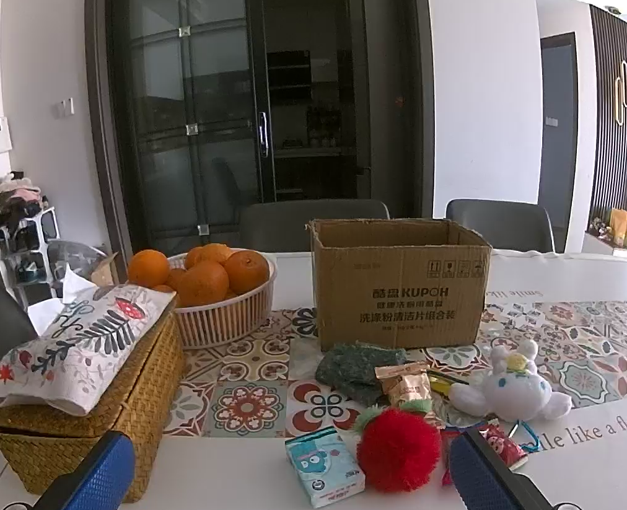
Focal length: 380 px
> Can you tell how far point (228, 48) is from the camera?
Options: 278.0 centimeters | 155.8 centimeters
155.8 centimeters
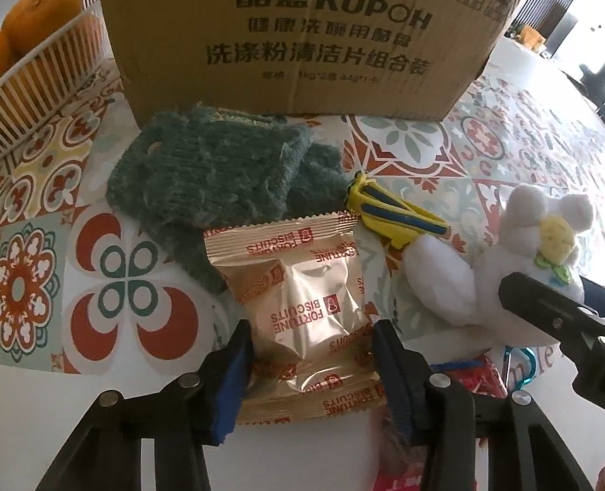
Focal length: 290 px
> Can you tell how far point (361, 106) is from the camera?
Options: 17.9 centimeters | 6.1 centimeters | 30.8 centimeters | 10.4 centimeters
17.9 centimeters
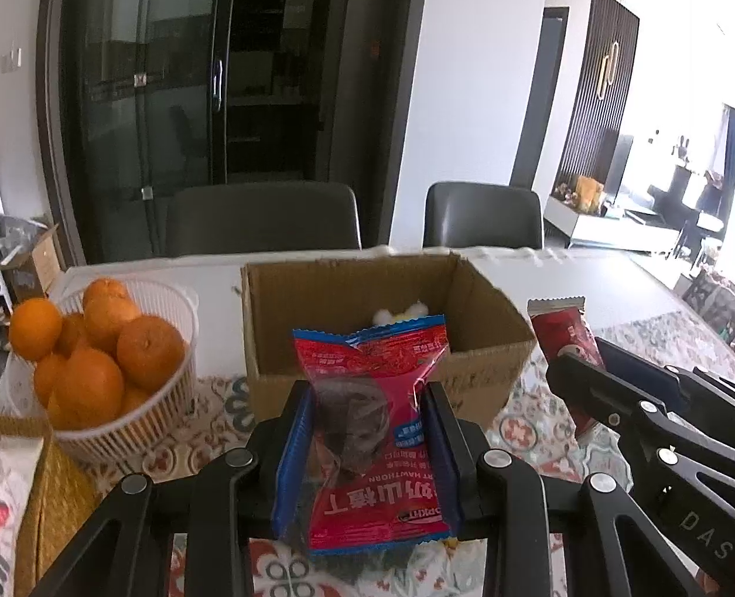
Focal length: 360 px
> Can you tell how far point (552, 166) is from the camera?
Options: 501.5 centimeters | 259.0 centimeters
259.0 centimeters
